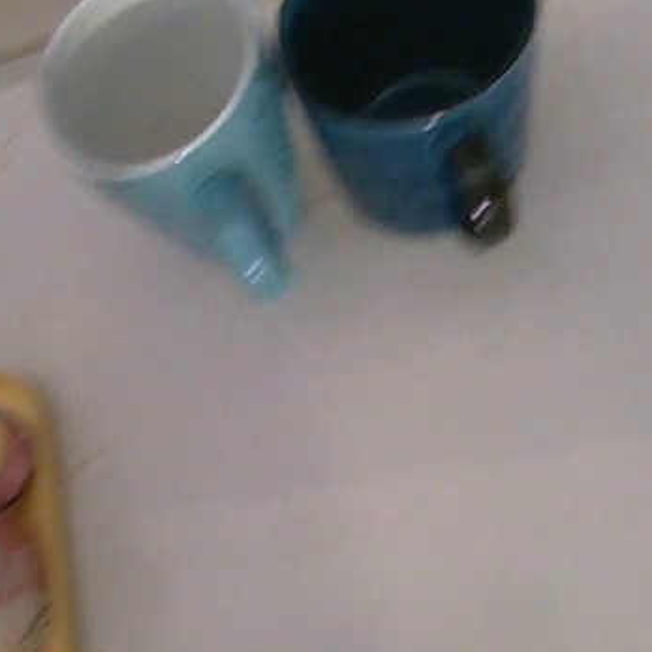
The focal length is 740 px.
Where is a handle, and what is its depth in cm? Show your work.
Location: (247, 237)
Edge pixels: (212, 178), (278, 294)
Size in pixels = sqrt((278 - 212)^2 + (294 - 178)^2) = 133 px
Actual size ≈ 4.5 cm
Distance from the camera = focal length * actual size / size in pixels = 740 * 4.5 / 133 = 25.0 cm
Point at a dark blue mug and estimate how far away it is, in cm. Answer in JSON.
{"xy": [410, 72], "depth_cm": 30.2}
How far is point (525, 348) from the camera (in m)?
0.296
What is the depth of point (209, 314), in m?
0.337
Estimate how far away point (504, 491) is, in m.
0.285
